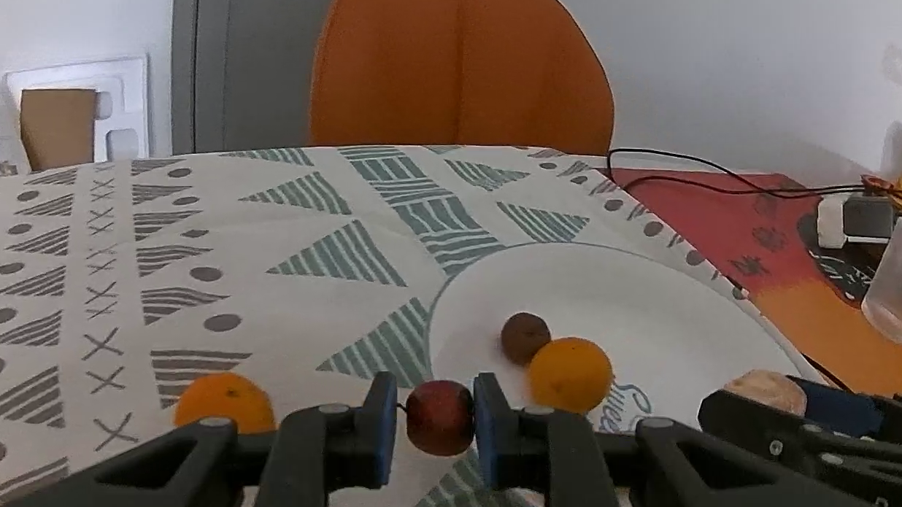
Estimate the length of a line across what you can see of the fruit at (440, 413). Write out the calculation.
True size ≈ 2.0 cm
Opposite edges: (440, 380), (440, 455)
Size in the image = 455 − 380 = 75 px
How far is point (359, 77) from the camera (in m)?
0.640
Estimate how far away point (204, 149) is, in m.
1.564
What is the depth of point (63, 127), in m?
1.259
